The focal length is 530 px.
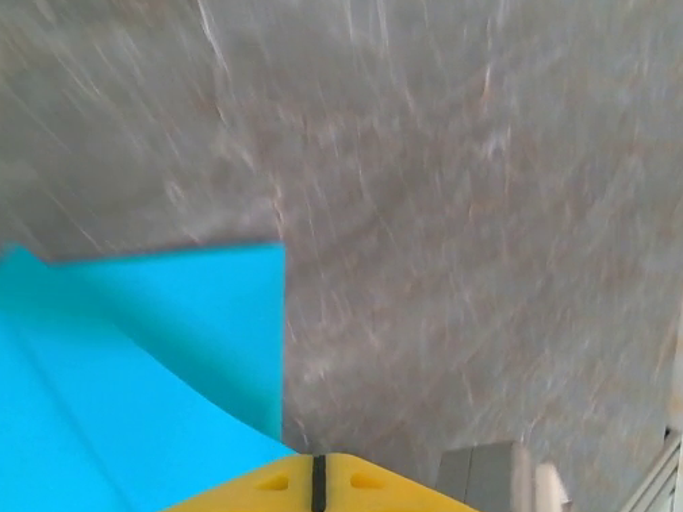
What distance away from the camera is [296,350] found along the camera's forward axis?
0.581 feet

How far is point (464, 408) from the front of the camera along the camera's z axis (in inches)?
10.31

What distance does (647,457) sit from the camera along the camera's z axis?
1.726ft

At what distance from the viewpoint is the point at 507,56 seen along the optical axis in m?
0.246

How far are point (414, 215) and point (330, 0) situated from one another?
0.274 feet

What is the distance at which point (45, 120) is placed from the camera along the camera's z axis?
0.115 m

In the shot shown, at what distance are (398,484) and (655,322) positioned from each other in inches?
18.73

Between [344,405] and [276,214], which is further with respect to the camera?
[344,405]

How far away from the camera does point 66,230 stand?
0.397ft

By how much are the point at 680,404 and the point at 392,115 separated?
0.582m

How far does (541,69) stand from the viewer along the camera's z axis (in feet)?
0.880

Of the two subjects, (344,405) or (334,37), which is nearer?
(334,37)

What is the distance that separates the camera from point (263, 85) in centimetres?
15.5

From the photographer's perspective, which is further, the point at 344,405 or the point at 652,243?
the point at 652,243

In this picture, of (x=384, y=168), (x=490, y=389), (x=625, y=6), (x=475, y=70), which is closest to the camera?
(x=384, y=168)

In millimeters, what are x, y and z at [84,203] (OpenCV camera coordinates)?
(-61, -13, 123)

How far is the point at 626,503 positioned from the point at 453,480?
1.516 ft

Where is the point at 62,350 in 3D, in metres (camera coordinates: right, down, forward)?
(-0.067, 0.023, 0.122)

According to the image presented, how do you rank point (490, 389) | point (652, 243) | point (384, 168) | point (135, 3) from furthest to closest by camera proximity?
point (652, 243)
point (490, 389)
point (384, 168)
point (135, 3)

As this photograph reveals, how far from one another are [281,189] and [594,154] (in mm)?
238

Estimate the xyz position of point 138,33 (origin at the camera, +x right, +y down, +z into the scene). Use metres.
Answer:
(-0.049, -0.054, 0.128)

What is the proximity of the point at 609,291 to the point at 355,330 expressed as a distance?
258 millimetres

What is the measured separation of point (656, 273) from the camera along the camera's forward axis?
45.4cm
